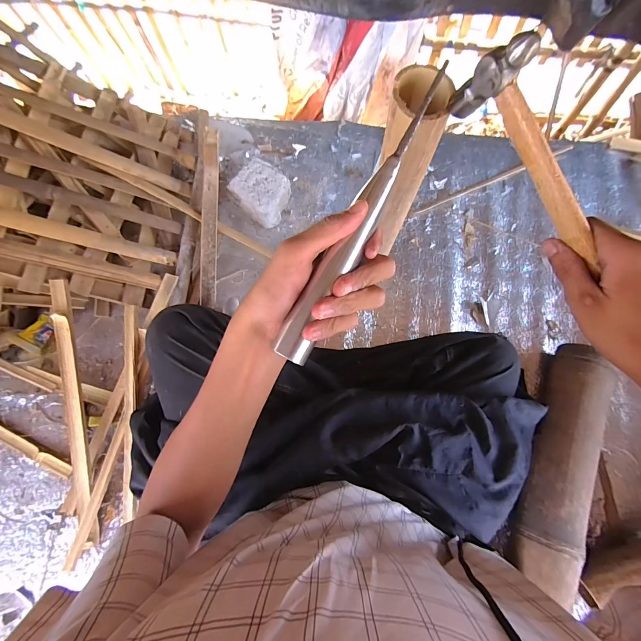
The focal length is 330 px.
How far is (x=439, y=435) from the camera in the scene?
51.5 cm

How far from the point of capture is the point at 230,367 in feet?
0.967

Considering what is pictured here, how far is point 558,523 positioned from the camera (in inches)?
22.26

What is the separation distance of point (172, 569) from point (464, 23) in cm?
166.9

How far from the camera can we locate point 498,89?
0.819 feet

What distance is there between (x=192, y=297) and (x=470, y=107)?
661 millimetres

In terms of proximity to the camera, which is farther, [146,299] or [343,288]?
[146,299]

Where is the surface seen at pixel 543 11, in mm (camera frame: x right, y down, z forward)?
(663, -921, 970)

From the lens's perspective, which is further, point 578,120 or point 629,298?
point 578,120

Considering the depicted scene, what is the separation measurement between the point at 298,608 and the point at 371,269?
0.232 m

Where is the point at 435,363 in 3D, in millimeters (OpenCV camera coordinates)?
(214, 80, 605)

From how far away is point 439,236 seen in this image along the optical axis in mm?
817

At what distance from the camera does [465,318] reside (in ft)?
2.522

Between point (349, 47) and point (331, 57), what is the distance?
0.079m

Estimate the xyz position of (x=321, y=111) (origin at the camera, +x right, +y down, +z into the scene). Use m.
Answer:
(0.006, -0.879, 1.371)

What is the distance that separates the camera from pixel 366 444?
1.667 feet

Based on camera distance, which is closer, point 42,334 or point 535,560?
point 535,560

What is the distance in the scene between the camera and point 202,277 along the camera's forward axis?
2.435 ft

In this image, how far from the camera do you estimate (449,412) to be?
555 millimetres

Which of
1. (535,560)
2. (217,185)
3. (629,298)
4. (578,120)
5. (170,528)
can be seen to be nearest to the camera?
(629,298)

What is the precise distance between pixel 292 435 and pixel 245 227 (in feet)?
1.780

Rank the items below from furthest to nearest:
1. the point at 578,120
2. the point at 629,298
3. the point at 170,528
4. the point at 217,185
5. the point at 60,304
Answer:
the point at 578,120 > the point at 217,185 > the point at 60,304 > the point at 170,528 > the point at 629,298

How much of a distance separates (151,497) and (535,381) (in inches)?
30.10
